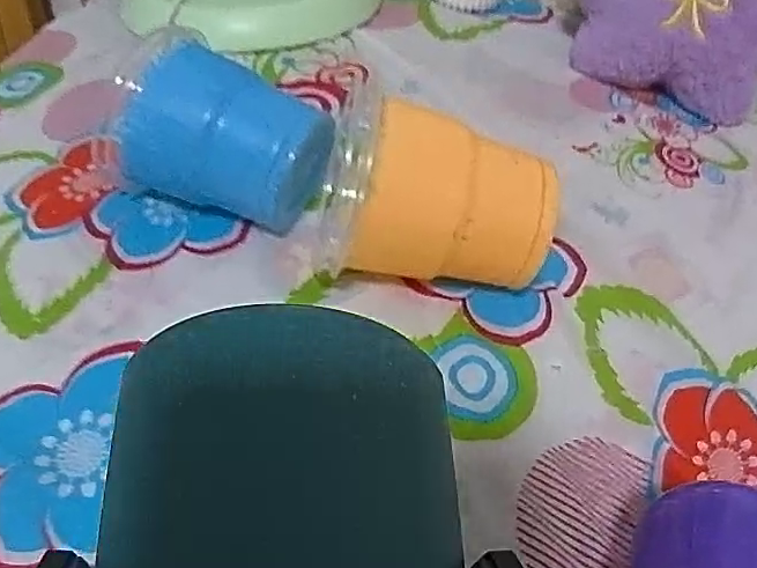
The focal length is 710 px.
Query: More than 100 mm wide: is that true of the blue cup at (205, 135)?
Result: no
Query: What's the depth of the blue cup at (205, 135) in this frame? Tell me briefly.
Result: The blue cup at (205, 135) lies at roughly 260 mm from the camera.
